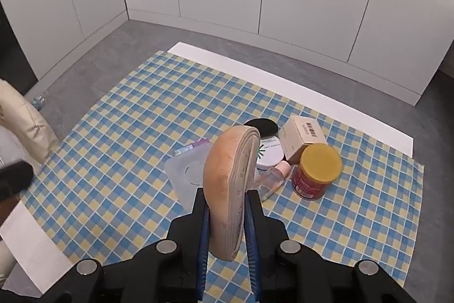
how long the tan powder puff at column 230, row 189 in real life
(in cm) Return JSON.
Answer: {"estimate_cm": 6.1}
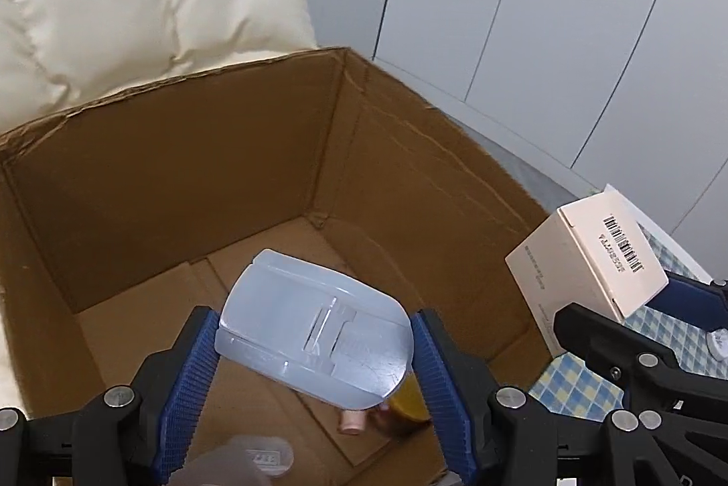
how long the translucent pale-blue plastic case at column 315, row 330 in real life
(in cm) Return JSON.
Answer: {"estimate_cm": 5.7}
